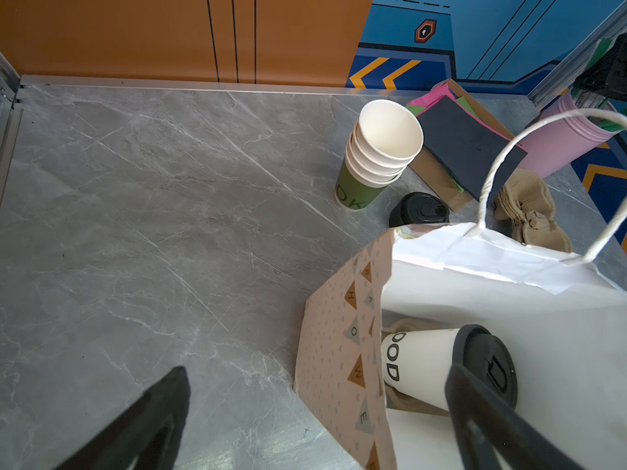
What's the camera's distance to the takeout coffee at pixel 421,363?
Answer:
28.1 cm
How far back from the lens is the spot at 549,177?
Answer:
60.5 cm
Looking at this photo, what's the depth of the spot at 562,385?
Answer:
22.8 cm
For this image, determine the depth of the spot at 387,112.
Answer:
34.4 cm
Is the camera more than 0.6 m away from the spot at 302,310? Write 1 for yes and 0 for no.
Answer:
0
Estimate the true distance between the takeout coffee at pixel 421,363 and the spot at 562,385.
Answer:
11.6 cm
